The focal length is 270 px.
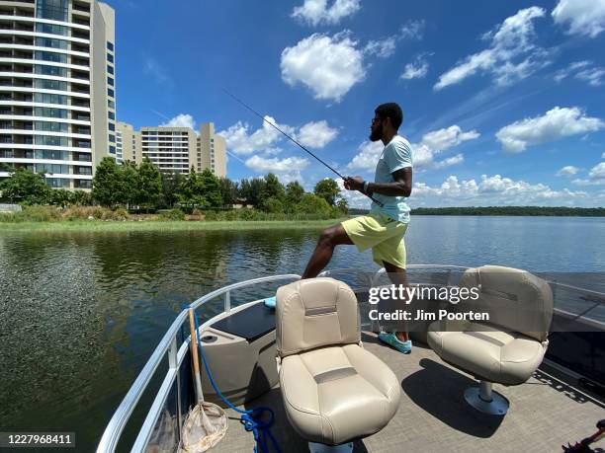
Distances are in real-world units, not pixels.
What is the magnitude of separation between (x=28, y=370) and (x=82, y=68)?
66315 millimetres

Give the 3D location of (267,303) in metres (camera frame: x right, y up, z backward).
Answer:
(-0.41, -0.90, -3.12)

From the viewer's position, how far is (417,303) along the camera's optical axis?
3199 mm

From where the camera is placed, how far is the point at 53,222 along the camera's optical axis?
1214 inches

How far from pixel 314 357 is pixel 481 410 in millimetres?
1589

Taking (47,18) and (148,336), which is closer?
(148,336)

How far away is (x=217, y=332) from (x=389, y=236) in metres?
1.93

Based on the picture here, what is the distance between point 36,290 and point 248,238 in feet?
61.9

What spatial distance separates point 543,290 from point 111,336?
8165 millimetres

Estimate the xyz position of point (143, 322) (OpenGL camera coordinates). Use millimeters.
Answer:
(-4359, -2634, -7305)

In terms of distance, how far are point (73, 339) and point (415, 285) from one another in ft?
25.1

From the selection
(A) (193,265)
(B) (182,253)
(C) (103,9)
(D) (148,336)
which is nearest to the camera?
(D) (148,336)

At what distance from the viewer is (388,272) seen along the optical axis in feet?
9.80

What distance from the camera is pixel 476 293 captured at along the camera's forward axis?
9.18 feet

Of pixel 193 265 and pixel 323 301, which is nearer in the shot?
pixel 323 301

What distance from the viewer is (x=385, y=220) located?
2.62 metres

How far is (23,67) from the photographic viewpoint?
47.7 meters

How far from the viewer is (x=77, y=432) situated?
11.8ft

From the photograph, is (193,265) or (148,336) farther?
(193,265)

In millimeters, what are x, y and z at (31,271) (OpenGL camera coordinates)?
(-12581, -2108, -12328)

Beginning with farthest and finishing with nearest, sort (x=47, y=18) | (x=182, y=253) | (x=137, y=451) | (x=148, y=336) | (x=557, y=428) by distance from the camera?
(x=47, y=18)
(x=182, y=253)
(x=148, y=336)
(x=557, y=428)
(x=137, y=451)

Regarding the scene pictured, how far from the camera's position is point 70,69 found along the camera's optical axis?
4950cm

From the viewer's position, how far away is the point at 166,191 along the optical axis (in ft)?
194
